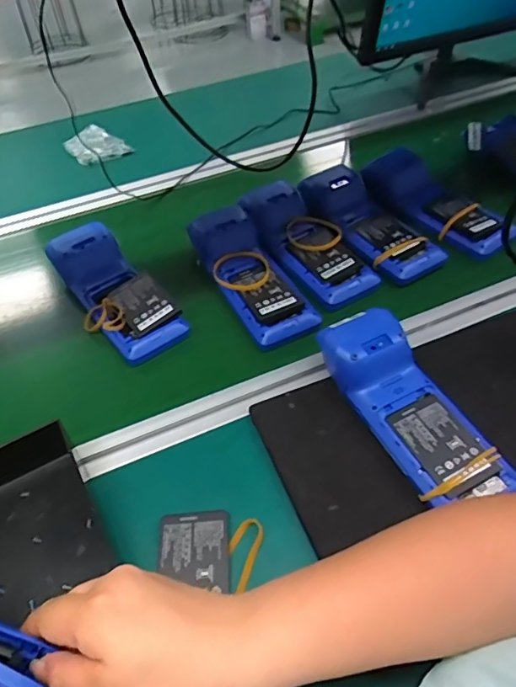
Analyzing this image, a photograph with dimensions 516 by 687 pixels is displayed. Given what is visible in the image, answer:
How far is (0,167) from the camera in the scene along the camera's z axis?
0.896m

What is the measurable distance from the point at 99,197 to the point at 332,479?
52.5 cm

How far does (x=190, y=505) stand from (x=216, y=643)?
18.8 cm

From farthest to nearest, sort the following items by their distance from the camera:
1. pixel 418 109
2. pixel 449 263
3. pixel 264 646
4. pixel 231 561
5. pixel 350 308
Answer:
pixel 418 109 → pixel 449 263 → pixel 350 308 → pixel 231 561 → pixel 264 646

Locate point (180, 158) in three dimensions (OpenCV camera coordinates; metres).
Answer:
(-0.124, -0.293, 0.816)

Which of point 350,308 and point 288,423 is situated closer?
point 288,423

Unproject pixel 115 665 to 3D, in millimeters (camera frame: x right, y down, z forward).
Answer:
(-74, 169, 269)

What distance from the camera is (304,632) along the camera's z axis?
0.289 meters

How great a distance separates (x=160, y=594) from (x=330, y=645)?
0.100 meters

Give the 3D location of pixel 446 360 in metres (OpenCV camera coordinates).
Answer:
(0.203, 0.019, 0.556)

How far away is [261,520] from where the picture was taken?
1.457 ft

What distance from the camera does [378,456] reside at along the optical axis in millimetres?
466

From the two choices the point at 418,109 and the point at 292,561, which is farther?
the point at 418,109

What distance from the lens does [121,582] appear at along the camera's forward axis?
29.7cm

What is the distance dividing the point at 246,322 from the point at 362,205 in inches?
10.17

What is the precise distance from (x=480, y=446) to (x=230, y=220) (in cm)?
40.1

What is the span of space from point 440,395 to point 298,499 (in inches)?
6.61

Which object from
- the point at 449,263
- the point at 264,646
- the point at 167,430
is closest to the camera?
the point at 264,646

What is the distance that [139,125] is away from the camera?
835mm

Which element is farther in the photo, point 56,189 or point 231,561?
point 56,189

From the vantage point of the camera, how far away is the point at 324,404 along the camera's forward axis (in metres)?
0.507

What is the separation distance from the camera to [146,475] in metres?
0.486

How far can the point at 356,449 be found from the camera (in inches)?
18.66
